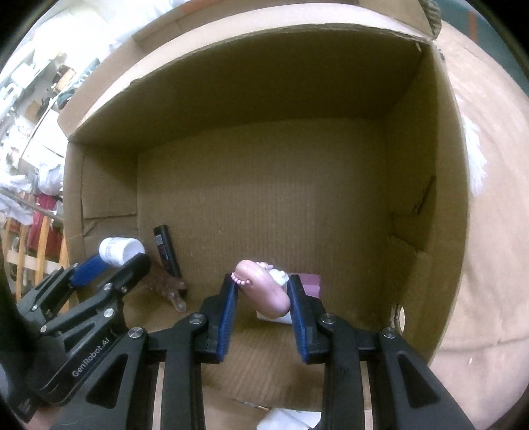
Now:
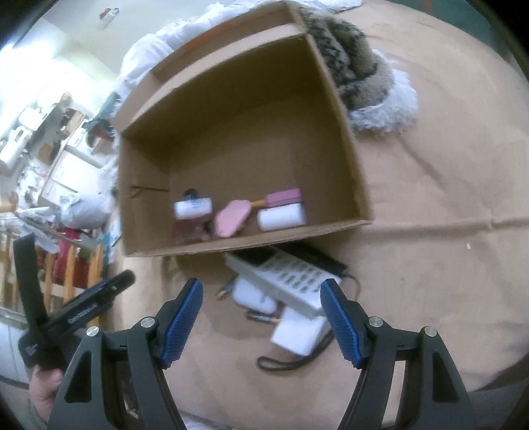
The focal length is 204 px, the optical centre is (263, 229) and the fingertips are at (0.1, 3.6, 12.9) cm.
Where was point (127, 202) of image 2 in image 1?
[75, 237]
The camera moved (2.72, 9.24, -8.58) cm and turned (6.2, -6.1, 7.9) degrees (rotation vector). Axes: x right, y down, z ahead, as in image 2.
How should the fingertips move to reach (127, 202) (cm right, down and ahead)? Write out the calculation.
Same point in image 1: (75, 237)
Lens distortion: too large to triangulate
Depth ≈ 23.9 cm
Right of the camera ≈ -19.2 cm
Down from the camera ≈ -3.8 cm
Offset = (right, down, depth) − fingertips = (-19.2, -3.8, 23.9) − (0.1, 3.6, 12.9) = (-19.3, -7.4, 11.0) cm
Between the fingers? no
